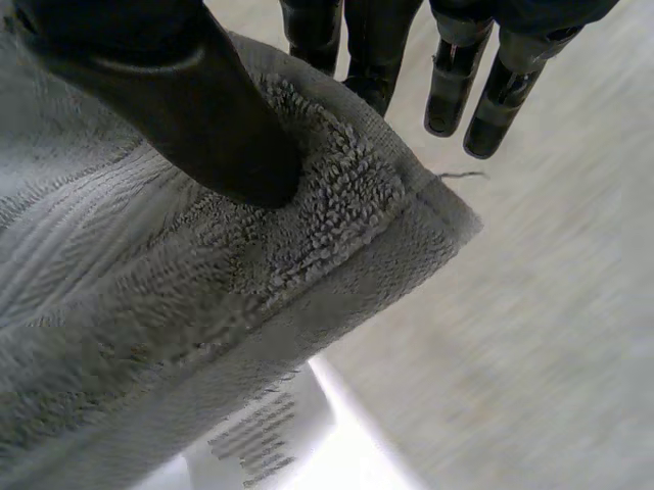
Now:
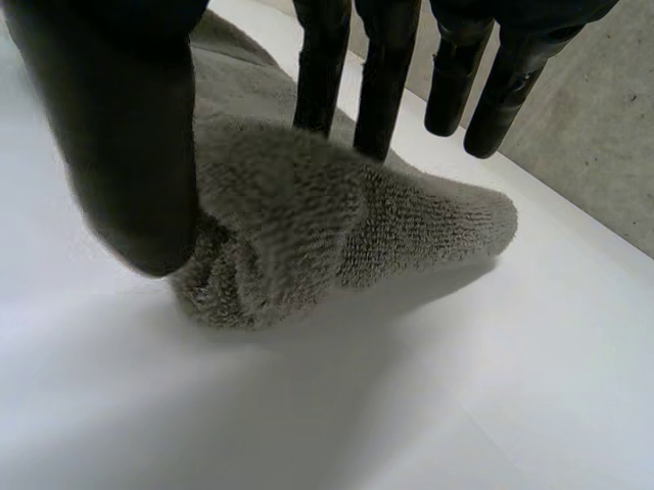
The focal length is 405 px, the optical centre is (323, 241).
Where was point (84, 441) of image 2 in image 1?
out of view
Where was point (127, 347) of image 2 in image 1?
out of view
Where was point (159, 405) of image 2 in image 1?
out of view
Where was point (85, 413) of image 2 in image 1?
out of view
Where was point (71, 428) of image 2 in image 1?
out of view
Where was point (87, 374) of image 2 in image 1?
out of view
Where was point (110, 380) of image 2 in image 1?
out of view
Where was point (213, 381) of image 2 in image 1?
out of view
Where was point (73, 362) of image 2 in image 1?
out of view
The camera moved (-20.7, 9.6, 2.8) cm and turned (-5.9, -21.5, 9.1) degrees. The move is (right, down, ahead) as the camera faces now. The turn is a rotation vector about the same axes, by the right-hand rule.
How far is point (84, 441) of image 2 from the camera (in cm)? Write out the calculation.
In image 1: out of view, so can't triangulate
Depth by eye ≈ 14.6 cm
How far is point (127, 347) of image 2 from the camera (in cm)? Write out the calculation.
In image 1: out of view, so can't triangulate
Depth by eye ≈ 17.5 cm
